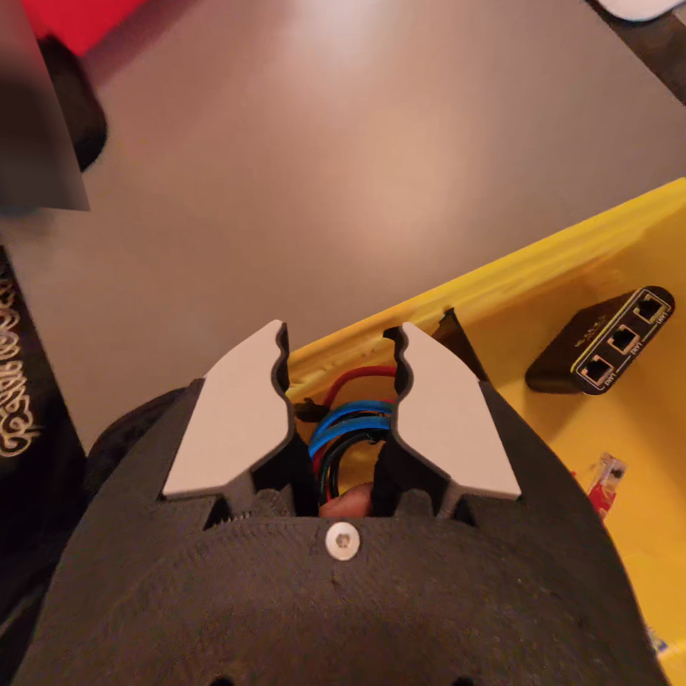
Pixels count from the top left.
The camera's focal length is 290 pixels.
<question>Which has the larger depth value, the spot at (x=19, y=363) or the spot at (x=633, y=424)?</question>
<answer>I'd go with the spot at (x=19, y=363).</answer>
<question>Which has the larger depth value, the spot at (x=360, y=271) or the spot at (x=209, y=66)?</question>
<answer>I'd go with the spot at (x=209, y=66).</answer>
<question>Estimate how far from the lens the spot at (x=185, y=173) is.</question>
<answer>263mm from the camera.</answer>
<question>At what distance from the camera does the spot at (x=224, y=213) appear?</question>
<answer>About 255mm.</answer>
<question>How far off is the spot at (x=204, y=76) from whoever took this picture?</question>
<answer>Depth: 276mm.</answer>
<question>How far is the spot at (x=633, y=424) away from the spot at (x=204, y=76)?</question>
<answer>Roughly 464mm in a straight line.</answer>
